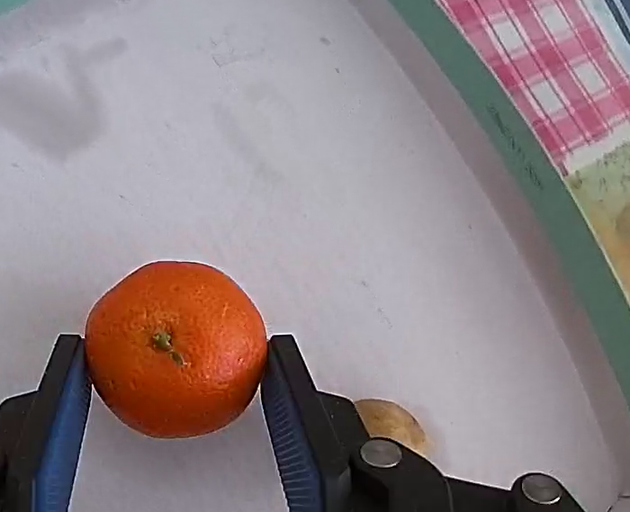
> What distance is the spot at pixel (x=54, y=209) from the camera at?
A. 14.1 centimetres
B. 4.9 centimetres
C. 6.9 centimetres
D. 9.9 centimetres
A.
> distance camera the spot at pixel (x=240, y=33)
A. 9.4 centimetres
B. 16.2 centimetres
B.
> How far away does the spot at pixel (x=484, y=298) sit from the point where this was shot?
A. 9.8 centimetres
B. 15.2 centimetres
B.
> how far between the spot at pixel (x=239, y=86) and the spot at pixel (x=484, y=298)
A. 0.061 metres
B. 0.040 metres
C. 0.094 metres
C.
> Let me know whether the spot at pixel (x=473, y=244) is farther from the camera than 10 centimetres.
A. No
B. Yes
B.
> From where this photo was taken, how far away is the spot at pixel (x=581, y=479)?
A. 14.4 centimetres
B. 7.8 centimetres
A.
